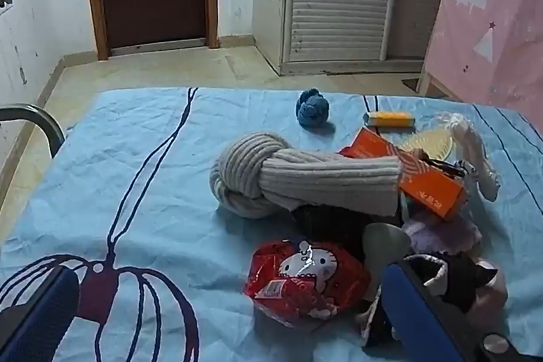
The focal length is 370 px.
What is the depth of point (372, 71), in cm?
233.0
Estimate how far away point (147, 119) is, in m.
0.37
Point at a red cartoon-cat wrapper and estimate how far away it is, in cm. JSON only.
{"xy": [305, 282], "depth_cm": 18.6}
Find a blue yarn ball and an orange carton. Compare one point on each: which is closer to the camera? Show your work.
Blue yarn ball: at (313, 110), depth ≈ 35.1 cm
Orange carton: at (418, 175), depth ≈ 21.8 cm
Depths: 21.8 < 35.1
Answer: orange carton
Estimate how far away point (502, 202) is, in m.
0.27
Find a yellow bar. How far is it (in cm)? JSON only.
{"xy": [388, 119], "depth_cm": 35.6}
